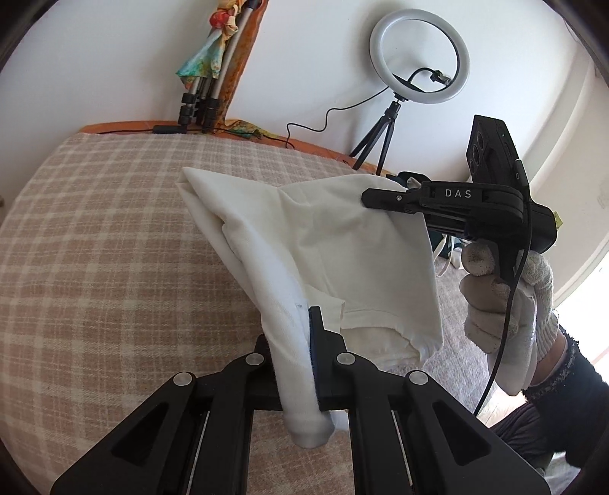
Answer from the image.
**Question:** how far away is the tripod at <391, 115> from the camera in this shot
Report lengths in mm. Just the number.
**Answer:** 461

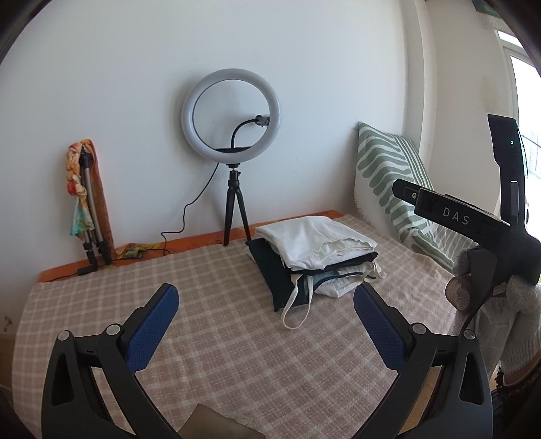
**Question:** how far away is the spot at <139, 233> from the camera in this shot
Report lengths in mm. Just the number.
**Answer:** 528

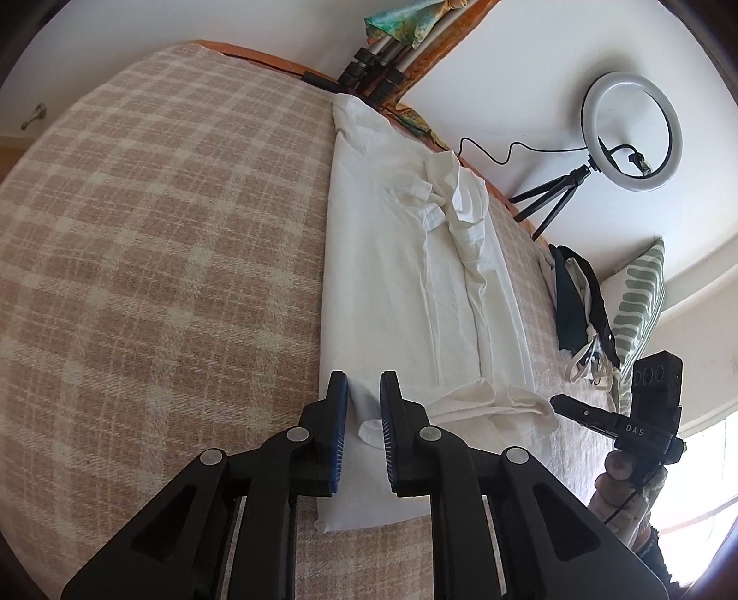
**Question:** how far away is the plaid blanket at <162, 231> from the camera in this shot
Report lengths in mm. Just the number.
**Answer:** 124

